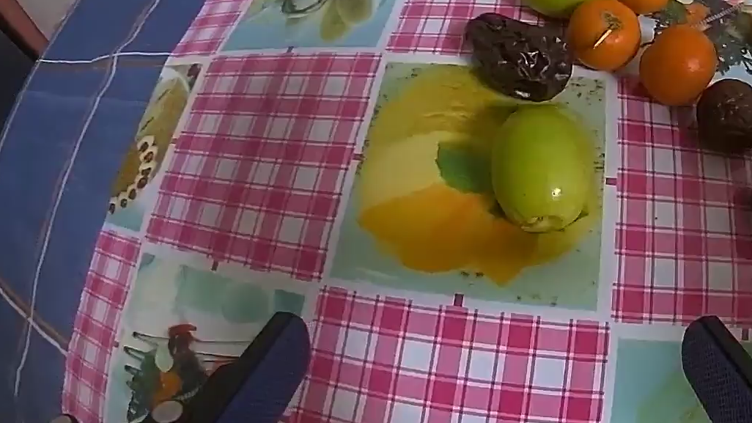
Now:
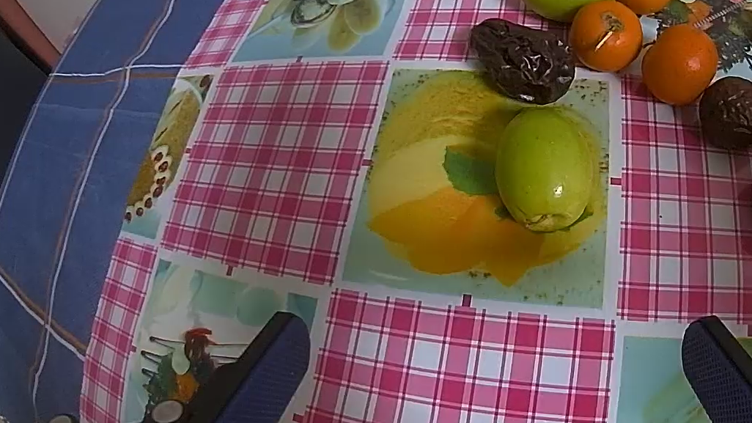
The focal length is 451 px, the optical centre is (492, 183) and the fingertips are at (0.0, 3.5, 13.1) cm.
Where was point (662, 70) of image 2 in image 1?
[661, 71]
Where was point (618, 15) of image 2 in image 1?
[617, 13]
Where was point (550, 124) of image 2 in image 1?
[547, 122]
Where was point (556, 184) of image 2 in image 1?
[553, 186]
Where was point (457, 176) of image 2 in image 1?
[450, 173]
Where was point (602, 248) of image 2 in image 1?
[596, 249]
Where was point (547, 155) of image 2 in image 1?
[544, 155]
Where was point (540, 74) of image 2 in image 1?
[537, 71]
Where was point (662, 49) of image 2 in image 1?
[660, 49]
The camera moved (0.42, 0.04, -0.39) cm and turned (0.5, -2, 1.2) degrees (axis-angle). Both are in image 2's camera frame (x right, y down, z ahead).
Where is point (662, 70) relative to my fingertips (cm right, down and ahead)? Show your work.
In image 1: (661, 71)
Lens distortion: noticeable, but triangulation still works here
Without the rotation = (661, 71) rotated by (-0.5, 2, -1.2) degrees = (676, 70)
Disparity in x = 676 - 662 = 14 px
Pixels from centre = 676 - 492 = 184 px
Depth = (focal length * move right - pixels from centre * move ahead) / disparity = (451 * 0.42 - 184 * (-0.39)) / 14 = (189.42 - (-71.76)) / 14 = 261.18 / 14 = 18.7 cm
Right of the camera ~ 7.6 cm
Down from the camera ~ -5.0 cm
From the fingertips = (right, down, depth) - fingertips = (7.6, -5.0, 18.7) - (0.0, 3.5, 13.1) = (7.6, -8.5, 5.6) cm
Between the fingers? no
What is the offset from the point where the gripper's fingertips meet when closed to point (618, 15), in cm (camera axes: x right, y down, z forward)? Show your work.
In image 1: (617, 13)
Lens distortion: noticeable, but triangulation still works here
Without the rotation = (617, 13) rotated by (-0.5, 2, -1.2) degrees = (630, 13)
Disparity in x = 630 - 618 = 12 px
Pixels from centre = 630 - 492 = 138 px
Depth = (focal length * move right - pixels from centre * move ahead) / disparity = (451 * 0.42 - 138 * (-0.39)) / 12 = (189.42 - (-53.82)) / 12 = 243.24 / 12 = 20.3 cm
Right of the camera ~ 6.2 cm
Down from the camera ~ -8.2 cm
From the fingertips = (right, down, depth) - fingertips = (6.2, -8.2, 20.3) - (0.0, 3.5, 13.1) = (6.2, -11.7, 7.2) cm
Between the fingers? no
